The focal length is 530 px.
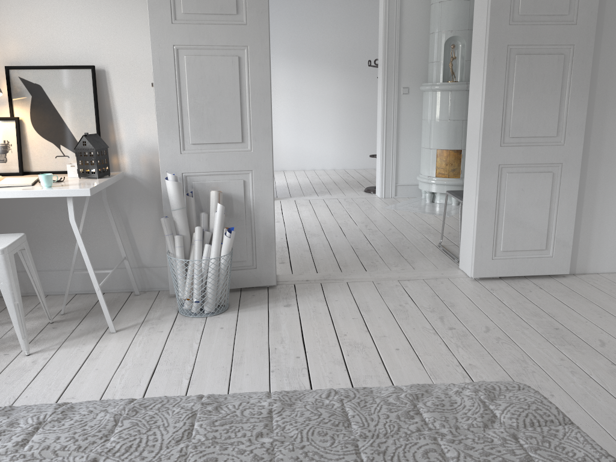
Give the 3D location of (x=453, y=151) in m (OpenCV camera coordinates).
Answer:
(1.60, -0.85, 5.87)

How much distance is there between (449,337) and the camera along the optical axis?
272cm

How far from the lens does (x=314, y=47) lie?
872cm

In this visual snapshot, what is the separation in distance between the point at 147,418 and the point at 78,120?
2541mm

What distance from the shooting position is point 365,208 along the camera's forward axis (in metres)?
5.93

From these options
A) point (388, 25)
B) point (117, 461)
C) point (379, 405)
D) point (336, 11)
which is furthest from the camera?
point (336, 11)

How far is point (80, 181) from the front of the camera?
284cm

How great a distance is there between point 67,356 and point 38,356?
0.14 m

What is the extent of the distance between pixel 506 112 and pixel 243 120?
1622 millimetres

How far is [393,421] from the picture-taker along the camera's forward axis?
995mm

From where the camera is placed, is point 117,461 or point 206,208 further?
point 206,208

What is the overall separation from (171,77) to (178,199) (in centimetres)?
69

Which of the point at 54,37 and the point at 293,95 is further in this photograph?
the point at 293,95

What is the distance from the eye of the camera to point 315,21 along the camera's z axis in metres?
8.63

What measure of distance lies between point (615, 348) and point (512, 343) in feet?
1.57

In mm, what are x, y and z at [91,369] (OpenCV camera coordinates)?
(-989, 640, 2440)

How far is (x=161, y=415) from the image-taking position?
102 cm

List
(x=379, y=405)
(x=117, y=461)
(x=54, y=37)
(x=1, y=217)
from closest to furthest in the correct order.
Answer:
1. (x=117, y=461)
2. (x=379, y=405)
3. (x=54, y=37)
4. (x=1, y=217)

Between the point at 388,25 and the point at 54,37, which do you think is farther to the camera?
the point at 388,25

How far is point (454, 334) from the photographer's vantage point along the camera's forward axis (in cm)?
275

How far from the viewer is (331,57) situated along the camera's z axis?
346 inches

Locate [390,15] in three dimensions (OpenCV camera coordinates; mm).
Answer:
(938, -2418, 6050)

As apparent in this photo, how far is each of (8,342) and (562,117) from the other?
343 centimetres
